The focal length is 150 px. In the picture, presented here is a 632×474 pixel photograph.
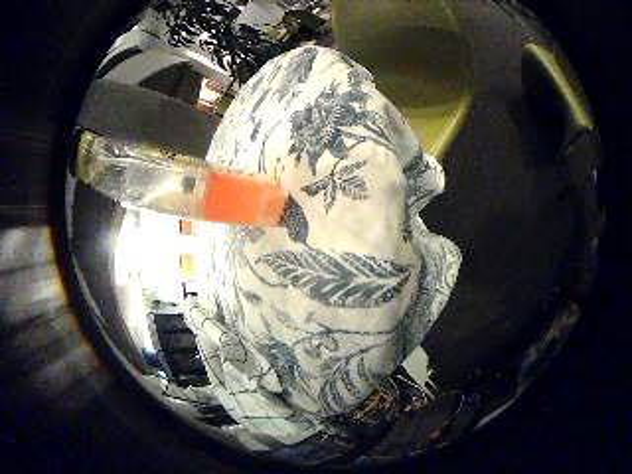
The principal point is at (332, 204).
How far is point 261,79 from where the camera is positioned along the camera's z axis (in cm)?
24.6

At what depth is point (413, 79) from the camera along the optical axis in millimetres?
331

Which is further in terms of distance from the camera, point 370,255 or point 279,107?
point 279,107

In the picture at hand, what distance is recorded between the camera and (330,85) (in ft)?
0.35

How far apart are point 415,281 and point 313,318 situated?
6.8cm

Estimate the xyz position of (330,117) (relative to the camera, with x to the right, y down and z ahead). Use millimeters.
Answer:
(-4, -58, 99)

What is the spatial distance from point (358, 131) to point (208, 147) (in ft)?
5.99

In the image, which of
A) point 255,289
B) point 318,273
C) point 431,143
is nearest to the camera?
point 318,273

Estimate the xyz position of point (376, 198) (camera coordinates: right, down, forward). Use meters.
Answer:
(0.019, 0.000, 0.071)

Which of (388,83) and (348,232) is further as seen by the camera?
(388,83)

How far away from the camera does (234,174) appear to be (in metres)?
0.08

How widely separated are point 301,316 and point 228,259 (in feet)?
0.52

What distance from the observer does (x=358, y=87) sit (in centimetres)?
9.1

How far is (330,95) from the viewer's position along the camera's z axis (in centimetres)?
10.4

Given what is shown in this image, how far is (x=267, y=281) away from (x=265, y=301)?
0.072 ft

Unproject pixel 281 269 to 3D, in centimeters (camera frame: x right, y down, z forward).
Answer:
(-4.2, 5.4, 10.2)

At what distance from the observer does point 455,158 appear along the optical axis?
681 mm

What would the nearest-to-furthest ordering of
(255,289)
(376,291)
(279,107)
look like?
(376,291), (255,289), (279,107)

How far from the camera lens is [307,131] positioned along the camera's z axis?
11.1cm

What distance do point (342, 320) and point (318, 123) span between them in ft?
0.43

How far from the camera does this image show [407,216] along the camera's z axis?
2.79 inches

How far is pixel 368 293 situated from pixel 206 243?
1.307ft

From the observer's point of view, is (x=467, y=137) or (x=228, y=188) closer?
(x=228, y=188)
